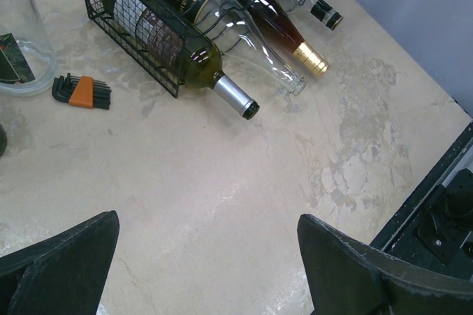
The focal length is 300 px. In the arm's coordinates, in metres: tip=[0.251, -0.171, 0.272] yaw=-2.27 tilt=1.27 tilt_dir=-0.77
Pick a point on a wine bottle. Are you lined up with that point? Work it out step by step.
Wine bottle: pixel (236, 35)
Where the gripper would land if lowered vertically: (170, 270)
Offset right in the image ≈ 0.071 m
Offset up in the image ≈ 0.342 m
Image right, in the arm's axes = (cos(yaw), sin(yaw)) = (cos(-2.27), sin(-2.27)) = (-0.644, -0.765)
Image up, in the arm's axes = (-sin(yaw), cos(yaw)) = (0.765, -0.644)
Move = offset right × image right + offset up × image up = 0.071 × (-0.644, -0.765) + 0.342 × (0.765, -0.644) = (0.216, -0.275) m
Goal = tip + move = (0.251, -0.171) + (0.216, -0.275) = (0.467, -0.446) m
Length of the move = √(0.216² + (-0.275)²) = 0.350 m
Lined up (within 0.02 m)? 0.350 ≥ 0.02, so no
